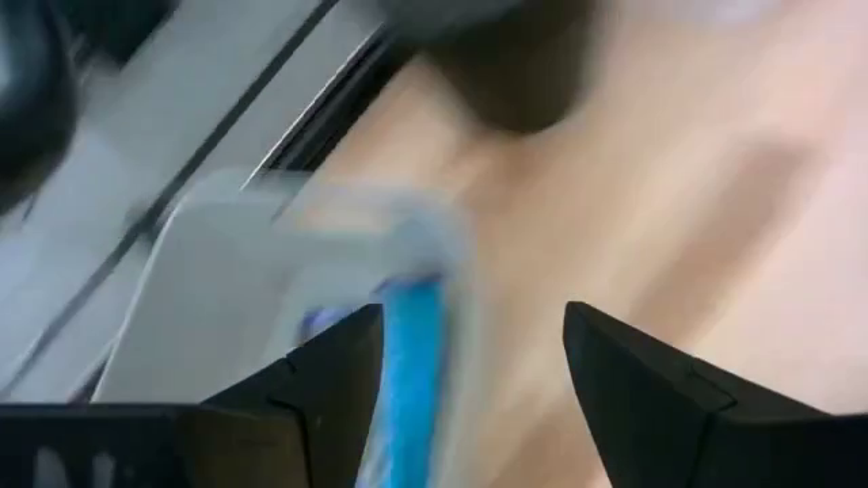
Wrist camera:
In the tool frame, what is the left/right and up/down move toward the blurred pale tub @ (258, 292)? left by 0.109 m; down by 0.049 m
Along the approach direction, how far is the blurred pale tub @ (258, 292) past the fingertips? 0.121 m
